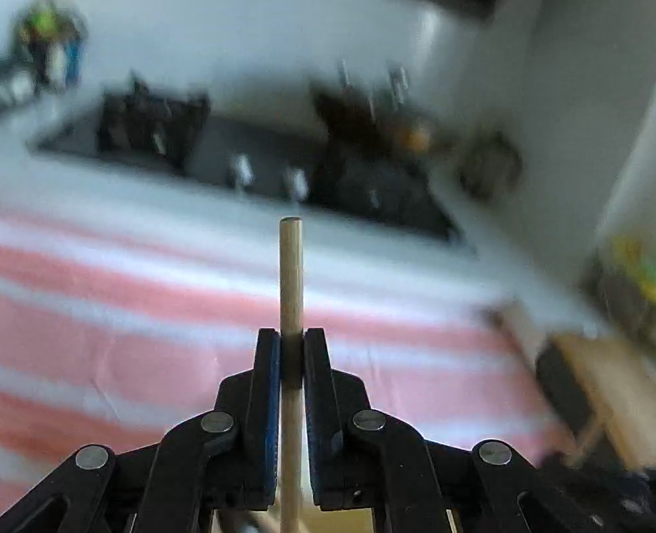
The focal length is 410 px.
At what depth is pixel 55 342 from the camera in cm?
31.1

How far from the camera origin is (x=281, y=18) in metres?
0.835

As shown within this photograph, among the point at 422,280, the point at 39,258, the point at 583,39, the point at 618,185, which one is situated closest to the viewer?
the point at 39,258

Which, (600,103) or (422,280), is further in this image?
(600,103)

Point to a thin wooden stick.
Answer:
(289, 276)

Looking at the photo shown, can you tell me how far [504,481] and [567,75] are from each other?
41.23 inches

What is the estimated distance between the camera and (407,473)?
2.43 inches

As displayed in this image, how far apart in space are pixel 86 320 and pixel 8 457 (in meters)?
0.168

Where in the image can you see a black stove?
(238, 151)

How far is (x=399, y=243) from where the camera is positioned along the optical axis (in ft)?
2.014

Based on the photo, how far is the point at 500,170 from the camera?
98.0 cm

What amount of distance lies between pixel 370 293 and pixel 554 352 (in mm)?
279

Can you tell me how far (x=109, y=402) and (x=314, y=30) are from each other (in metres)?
0.905

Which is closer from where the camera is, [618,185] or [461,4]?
[618,185]

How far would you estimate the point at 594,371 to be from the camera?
0.458m

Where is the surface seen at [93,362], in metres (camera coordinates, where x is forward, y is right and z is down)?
(0.317, -0.208, 0.091)

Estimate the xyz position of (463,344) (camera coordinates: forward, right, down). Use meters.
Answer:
(0.544, 0.191, 0.110)

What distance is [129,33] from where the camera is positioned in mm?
776

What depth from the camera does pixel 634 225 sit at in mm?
709
